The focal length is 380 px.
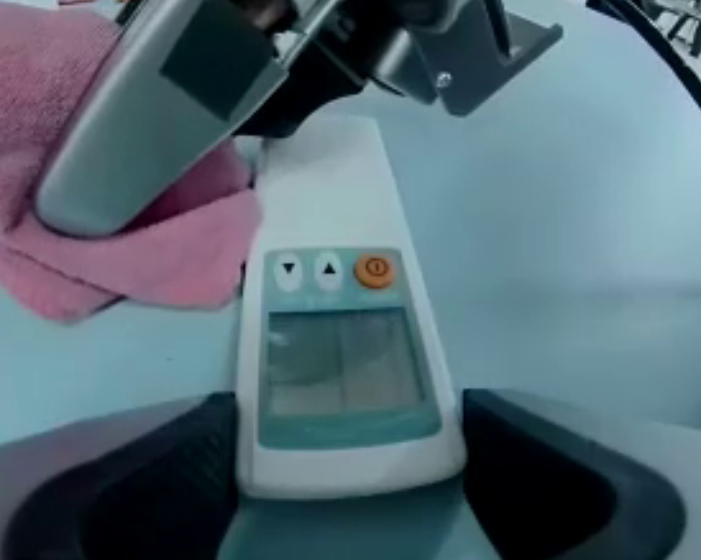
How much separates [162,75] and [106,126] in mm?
22

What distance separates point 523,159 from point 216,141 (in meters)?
0.172

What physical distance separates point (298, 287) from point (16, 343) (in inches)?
4.12

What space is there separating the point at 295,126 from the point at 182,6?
60 mm

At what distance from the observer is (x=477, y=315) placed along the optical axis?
0.139 meters

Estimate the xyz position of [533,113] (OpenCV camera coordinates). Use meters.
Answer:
(0.127, -0.111, 0.235)

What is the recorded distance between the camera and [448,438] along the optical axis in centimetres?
7.3

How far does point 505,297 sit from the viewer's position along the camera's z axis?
0.144m

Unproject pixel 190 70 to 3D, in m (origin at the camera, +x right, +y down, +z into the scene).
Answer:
(-0.041, -0.052, 0.084)

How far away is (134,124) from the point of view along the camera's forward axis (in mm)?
89

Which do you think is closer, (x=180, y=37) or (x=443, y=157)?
(x=180, y=37)

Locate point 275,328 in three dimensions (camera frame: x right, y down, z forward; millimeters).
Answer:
(-16, 11, 85)

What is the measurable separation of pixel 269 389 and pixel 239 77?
0.076 metres

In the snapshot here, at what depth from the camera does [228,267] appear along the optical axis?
0.408 feet

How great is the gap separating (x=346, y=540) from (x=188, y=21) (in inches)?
5.32

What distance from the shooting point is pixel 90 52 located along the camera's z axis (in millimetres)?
93

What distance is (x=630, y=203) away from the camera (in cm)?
18.6

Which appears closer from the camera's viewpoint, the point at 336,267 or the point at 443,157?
the point at 336,267

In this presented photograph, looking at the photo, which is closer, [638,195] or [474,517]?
[474,517]

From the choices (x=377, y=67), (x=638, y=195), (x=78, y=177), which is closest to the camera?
(x=78, y=177)

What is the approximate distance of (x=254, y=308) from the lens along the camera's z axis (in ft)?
0.289

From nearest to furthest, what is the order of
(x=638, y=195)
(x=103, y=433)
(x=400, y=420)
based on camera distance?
(x=103, y=433), (x=400, y=420), (x=638, y=195)

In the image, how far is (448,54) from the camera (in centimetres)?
11.6
